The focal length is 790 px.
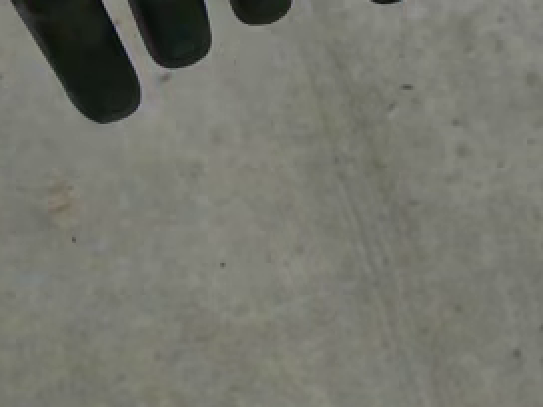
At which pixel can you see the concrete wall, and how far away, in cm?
[262,344], 69.0 cm

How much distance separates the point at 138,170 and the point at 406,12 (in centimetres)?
28.8

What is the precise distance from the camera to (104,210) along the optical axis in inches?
27.29

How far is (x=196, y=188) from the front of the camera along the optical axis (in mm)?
704

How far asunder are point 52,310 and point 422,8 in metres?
0.429

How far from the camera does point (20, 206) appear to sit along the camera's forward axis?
686 mm

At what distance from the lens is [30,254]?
2.237ft

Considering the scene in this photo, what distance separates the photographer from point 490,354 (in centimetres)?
70.9

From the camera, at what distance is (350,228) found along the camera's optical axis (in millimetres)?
713

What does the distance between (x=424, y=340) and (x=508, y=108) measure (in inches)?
9.43

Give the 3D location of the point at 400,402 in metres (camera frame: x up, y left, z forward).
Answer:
(-0.181, -0.117, 0.695)

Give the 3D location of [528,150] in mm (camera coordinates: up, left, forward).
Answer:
(52, -249, 741)

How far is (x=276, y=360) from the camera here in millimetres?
690

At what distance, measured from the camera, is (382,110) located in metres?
0.731

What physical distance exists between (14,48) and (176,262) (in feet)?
0.721
